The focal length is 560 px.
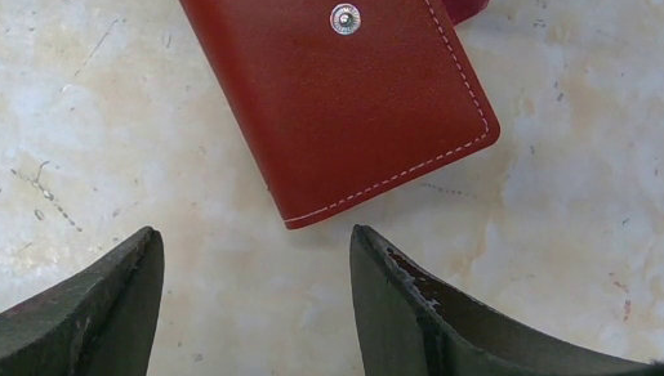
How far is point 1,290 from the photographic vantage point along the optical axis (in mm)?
190

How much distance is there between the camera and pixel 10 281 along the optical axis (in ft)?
0.623

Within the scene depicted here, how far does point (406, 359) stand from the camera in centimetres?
9.7

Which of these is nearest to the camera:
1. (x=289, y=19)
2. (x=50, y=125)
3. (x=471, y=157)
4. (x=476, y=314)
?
(x=476, y=314)

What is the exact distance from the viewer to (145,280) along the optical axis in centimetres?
12.3

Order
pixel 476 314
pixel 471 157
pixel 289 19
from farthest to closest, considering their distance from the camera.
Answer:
1. pixel 471 157
2. pixel 289 19
3. pixel 476 314

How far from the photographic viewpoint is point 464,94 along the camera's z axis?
6.49 inches

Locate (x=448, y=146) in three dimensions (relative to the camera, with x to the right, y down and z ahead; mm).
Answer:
(34, -13, 170)

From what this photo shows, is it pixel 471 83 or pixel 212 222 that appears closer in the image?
pixel 471 83

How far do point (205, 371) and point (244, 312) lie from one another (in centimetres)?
2.7

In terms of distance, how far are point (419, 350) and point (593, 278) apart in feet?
0.541

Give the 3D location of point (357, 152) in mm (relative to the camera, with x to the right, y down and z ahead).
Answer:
(7, -11, 173)

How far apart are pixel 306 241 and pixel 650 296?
138mm

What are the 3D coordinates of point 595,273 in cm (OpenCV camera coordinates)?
(10.1, 3.3, 22.8)

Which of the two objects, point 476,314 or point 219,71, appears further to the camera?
point 219,71

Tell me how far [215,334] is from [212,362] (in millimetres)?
11

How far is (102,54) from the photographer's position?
0.607 feet

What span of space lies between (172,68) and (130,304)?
0.106 meters

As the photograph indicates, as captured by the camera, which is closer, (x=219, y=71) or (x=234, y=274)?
(x=219, y=71)

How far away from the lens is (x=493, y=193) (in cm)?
21.7

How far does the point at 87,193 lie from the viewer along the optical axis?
19.0 cm

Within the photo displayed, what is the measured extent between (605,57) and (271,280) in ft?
0.491

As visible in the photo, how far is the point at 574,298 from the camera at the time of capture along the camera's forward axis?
22.8 cm
